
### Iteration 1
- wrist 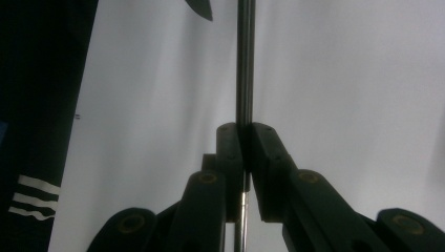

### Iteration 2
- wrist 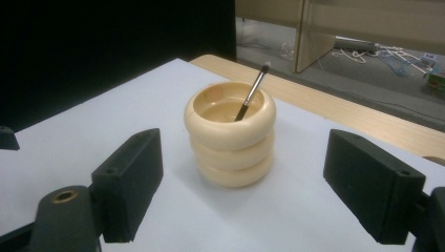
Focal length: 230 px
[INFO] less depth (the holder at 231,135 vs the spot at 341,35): the holder at 231,135
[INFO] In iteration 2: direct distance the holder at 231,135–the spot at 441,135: 0.344 meters
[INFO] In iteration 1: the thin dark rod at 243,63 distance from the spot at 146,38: 0.082 meters
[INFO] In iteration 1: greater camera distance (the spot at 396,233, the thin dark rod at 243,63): the thin dark rod at 243,63
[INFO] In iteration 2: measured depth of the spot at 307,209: 0.251 meters
